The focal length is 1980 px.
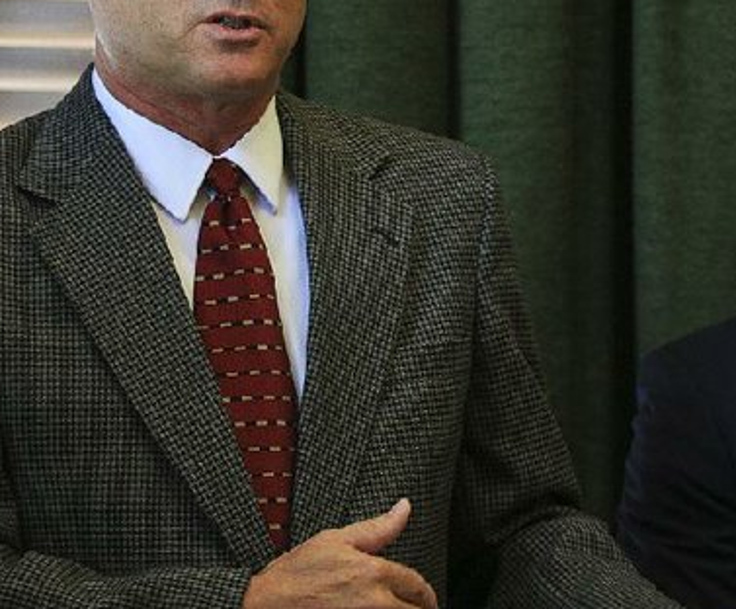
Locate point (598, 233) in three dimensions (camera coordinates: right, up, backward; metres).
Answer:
(0.31, 0.10, -2.66)

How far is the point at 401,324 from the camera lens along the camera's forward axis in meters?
1.94

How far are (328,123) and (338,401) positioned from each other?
37 centimetres

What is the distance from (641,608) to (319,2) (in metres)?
0.99

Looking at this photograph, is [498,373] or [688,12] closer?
[498,373]

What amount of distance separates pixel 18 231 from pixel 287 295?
0.26 metres

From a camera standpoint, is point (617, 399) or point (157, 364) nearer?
point (157, 364)

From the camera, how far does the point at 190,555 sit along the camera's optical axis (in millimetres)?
1821

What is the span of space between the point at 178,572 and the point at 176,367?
0.20 metres

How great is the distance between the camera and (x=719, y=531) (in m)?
2.27

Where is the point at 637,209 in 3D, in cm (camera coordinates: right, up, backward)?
(36, 13, -263)

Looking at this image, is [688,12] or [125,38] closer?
[125,38]

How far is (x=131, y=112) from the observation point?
1.96 m

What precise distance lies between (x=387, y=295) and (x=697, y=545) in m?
0.56

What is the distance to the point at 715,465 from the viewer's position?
229 centimetres

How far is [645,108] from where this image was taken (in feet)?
8.60

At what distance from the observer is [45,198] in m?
1.90

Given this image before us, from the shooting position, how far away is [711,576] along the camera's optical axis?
224 centimetres

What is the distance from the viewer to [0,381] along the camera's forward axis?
6.00 feet

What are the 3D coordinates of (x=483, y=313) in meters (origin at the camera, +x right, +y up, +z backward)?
(0.12, -0.01, -2.00)

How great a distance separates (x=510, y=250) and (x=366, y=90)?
542mm
